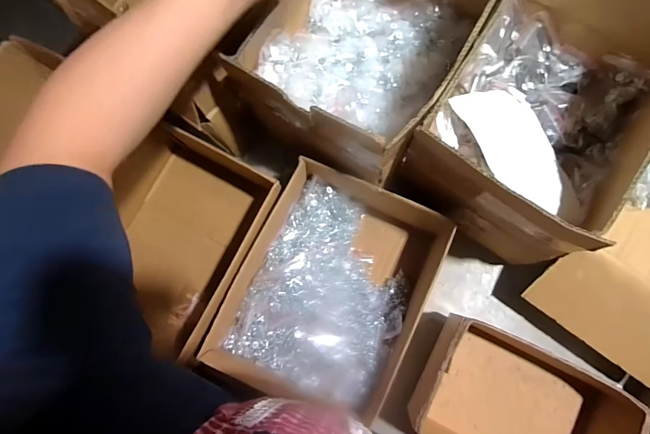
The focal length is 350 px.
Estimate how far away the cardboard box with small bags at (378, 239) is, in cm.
52.2
